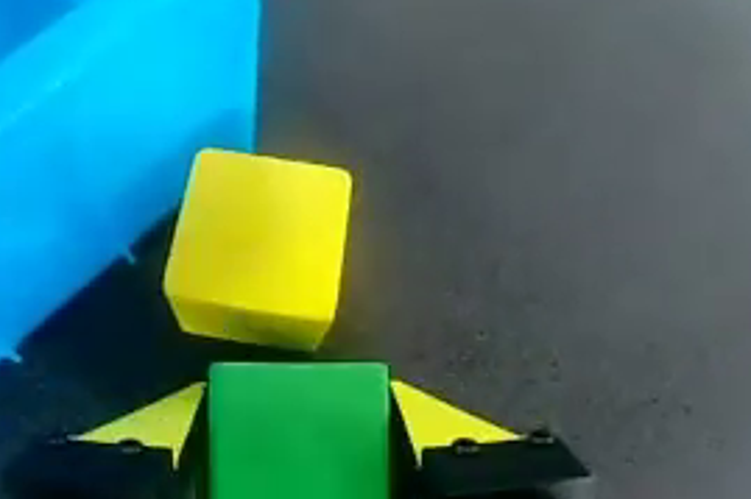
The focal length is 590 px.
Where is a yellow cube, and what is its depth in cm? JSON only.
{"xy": [261, 249], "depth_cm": 10.0}
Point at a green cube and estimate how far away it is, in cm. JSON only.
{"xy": [294, 472], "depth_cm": 9.0}
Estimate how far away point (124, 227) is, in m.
0.12
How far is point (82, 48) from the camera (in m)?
0.07
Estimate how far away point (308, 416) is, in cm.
9.4
